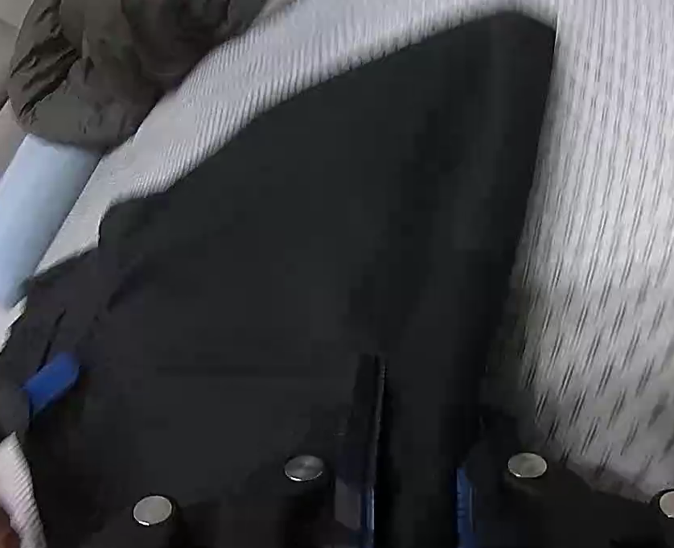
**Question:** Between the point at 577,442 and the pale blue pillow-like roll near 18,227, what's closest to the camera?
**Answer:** The point at 577,442

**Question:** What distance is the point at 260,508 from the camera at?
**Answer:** 3in

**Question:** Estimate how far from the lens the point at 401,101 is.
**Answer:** 7in

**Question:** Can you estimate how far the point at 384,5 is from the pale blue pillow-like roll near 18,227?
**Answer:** 32in

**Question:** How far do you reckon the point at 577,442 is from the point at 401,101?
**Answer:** 6in

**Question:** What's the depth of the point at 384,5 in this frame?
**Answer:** 13in

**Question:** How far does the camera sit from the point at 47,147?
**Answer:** 33in

